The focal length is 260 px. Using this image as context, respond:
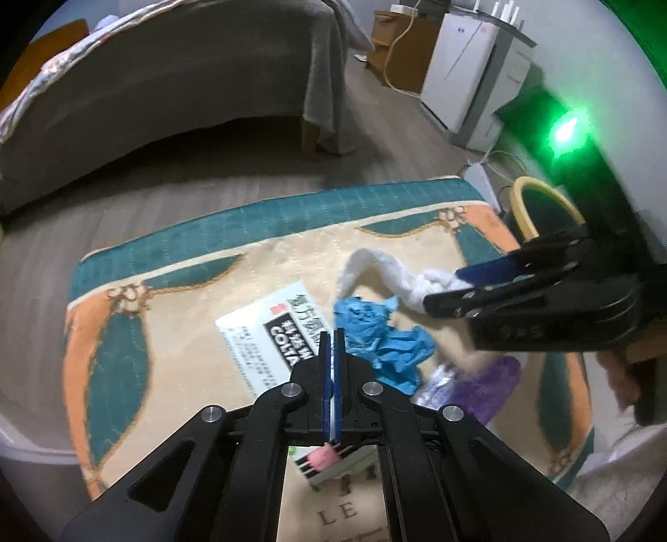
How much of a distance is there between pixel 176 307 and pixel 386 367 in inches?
6.50

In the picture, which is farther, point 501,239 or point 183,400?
point 501,239

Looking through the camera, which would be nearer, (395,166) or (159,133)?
(159,133)

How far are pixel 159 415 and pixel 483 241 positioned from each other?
13.72 inches

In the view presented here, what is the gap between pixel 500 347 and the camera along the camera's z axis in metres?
0.092

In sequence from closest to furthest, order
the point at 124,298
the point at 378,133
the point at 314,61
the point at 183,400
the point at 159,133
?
the point at 183,400, the point at 124,298, the point at 314,61, the point at 159,133, the point at 378,133

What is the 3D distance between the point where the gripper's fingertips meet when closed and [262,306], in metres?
0.067

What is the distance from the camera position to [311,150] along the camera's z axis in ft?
2.107

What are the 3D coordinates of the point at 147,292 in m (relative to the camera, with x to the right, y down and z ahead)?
(-0.158, 0.015, 0.176)

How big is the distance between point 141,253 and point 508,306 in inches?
10.85

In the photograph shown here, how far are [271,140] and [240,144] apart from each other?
3.80 inches

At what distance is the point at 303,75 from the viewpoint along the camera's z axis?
440 mm

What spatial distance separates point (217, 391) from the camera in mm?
156

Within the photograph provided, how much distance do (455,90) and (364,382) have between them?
44.19 inches

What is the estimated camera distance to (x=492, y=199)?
1.964 feet

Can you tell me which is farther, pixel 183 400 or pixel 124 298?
pixel 124 298

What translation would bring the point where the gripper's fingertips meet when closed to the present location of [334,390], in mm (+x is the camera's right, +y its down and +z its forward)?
(0, 5, -48)

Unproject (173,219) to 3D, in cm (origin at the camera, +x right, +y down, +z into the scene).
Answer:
(-38.3, -13.4, 51.5)

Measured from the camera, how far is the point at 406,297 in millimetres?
194

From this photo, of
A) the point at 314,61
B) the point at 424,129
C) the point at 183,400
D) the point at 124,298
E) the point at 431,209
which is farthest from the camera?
the point at 424,129

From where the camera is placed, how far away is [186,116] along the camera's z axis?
47.1 cm

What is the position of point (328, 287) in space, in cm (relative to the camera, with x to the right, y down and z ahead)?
(-0.5, 1.0, 20.8)

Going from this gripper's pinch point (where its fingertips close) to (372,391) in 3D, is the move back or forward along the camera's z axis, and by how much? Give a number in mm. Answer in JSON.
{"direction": "back", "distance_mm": 53}

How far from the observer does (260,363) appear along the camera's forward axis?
0.154m

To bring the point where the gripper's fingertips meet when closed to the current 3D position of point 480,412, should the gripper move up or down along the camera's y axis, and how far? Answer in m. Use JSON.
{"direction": "down", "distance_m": 0.056}

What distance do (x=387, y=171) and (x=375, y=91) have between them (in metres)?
0.805

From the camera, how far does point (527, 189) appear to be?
315mm
